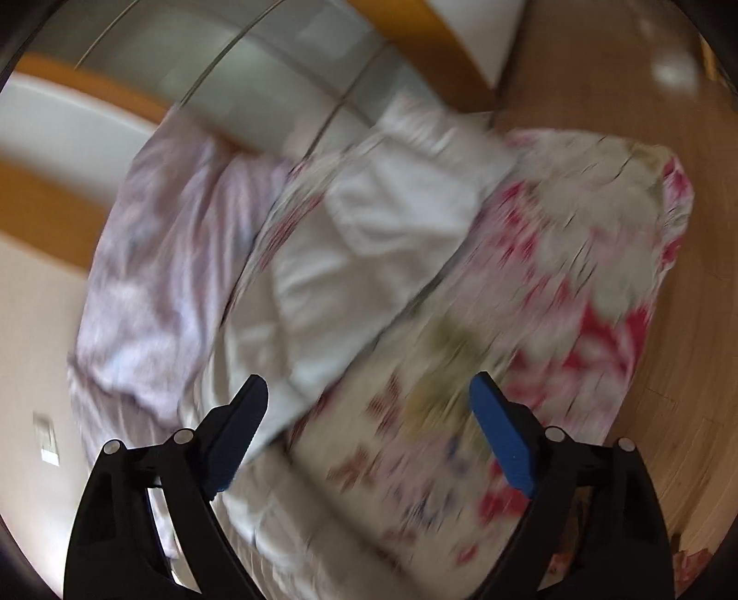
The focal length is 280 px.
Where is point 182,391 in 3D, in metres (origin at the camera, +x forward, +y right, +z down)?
(0.445, -0.360, 0.176)

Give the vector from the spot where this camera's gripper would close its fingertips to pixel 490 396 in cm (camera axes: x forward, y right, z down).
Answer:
(-3.7, 4.3, -0.2)

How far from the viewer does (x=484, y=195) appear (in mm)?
174

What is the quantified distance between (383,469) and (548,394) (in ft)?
0.38

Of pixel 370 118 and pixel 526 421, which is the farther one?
pixel 370 118

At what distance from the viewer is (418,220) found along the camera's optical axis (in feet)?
0.63

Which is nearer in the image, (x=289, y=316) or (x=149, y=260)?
(x=289, y=316)

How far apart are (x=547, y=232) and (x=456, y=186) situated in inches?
2.69

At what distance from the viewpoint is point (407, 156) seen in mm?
199

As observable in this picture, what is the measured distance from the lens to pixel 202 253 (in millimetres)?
407

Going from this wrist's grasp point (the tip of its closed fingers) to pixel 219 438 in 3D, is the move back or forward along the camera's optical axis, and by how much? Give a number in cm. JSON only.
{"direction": "back", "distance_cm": 5.9}

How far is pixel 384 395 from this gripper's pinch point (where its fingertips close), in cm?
6.6

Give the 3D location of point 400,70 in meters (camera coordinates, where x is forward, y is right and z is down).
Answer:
(1.046, 0.158, -1.118)

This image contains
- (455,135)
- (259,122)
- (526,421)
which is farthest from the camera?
(259,122)

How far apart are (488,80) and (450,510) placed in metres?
1.68

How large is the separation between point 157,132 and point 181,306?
1.222 feet

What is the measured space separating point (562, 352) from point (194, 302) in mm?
495

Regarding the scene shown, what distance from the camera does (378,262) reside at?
207mm

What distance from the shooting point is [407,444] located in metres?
0.16

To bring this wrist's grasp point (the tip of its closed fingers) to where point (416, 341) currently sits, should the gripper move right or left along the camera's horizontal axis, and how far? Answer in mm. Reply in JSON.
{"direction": "right", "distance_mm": 31}

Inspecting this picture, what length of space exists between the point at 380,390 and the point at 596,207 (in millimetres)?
186

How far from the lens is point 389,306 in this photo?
19.5 cm

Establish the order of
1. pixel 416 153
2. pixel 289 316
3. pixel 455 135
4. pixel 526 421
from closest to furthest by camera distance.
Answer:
pixel 526 421
pixel 455 135
pixel 416 153
pixel 289 316

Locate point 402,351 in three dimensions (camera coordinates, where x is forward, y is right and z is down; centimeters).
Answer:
(18.9, 2.3, 3.5)

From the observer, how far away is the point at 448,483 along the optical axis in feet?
0.44

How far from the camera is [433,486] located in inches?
5.48
